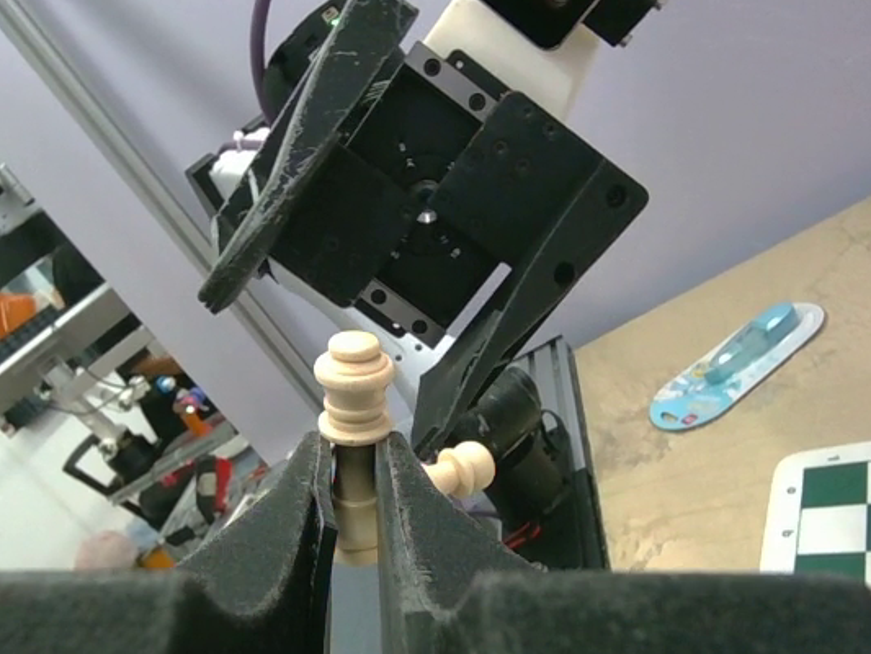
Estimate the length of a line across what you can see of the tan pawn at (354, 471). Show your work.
True size ~ 4.7 cm
Edge pixels: (354, 332), (354, 563)
Size in pixels = 563 - 332 = 231 px
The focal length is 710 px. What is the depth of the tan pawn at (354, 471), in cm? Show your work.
Depth = focal length * true size / size in pixels = 710 * 4.7 / 231 = 14.4 cm
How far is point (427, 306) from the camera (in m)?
0.280
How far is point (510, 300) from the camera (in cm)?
22.5
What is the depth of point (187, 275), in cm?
102.7
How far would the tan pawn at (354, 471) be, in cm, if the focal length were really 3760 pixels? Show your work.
Depth = focal length * true size / size in pixels = 3760 * 4.7 / 231 = 76.5 cm
